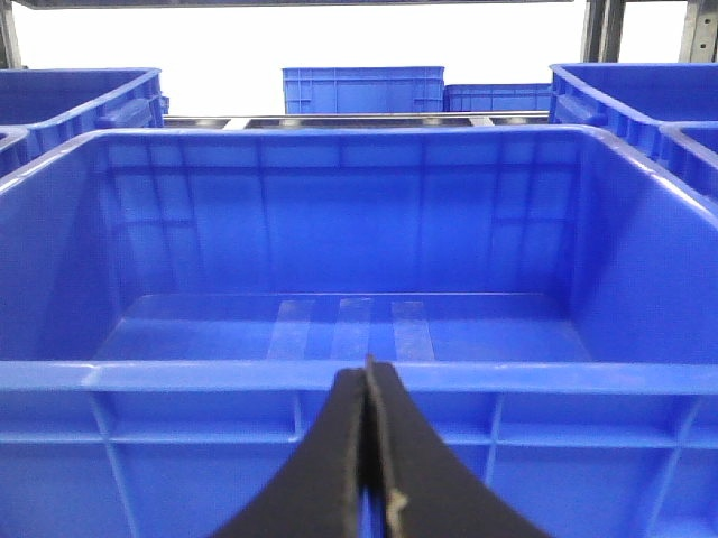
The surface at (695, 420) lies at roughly 18.4 centimetres from the camera.
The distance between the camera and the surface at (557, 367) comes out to 18.2 centimetres.
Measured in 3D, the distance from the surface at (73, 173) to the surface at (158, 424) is 29.0 centimetres.
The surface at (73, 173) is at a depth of 41.3 centimetres.
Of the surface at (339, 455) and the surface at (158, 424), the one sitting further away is the surface at (158, 424).
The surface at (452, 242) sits 47.9 centimetres from the camera.
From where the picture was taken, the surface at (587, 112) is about 56.1 centimetres away.
